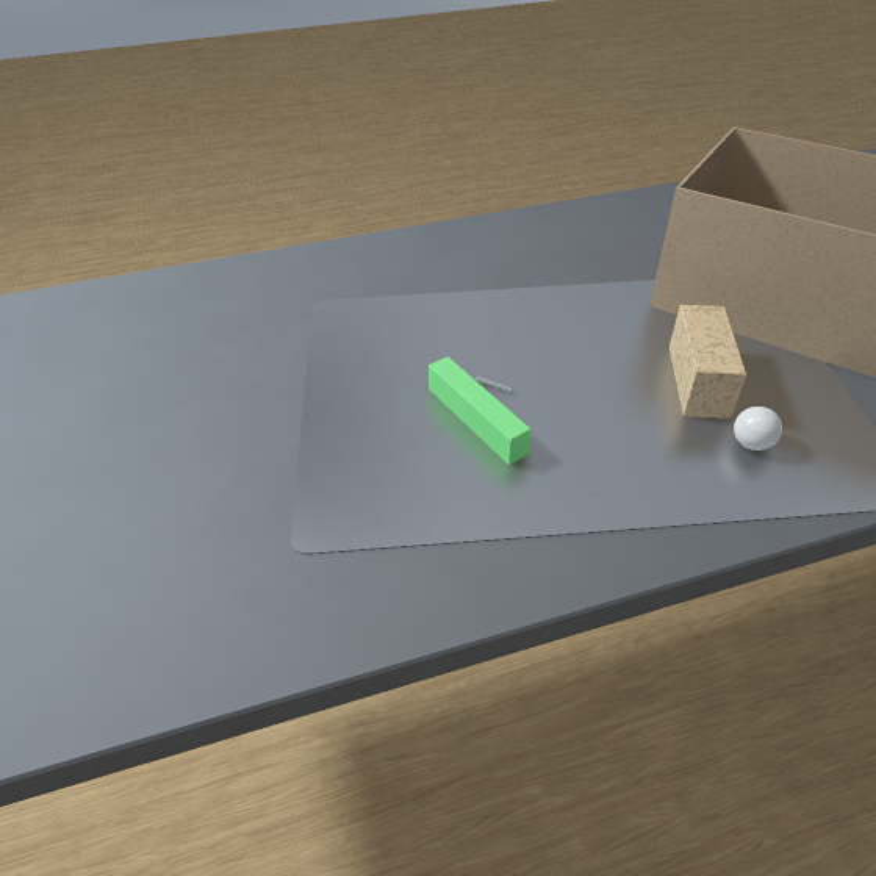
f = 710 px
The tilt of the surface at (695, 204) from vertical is 0°.
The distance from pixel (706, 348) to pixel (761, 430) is 8 cm.
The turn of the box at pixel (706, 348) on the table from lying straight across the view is 84°.
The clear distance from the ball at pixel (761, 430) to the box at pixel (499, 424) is 16 cm.
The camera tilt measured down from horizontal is 44°.
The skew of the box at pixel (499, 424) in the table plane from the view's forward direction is 33°.
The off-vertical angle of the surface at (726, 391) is 0°.
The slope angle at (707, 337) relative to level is 0°.
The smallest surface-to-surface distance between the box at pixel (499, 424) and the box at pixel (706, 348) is 13 cm.
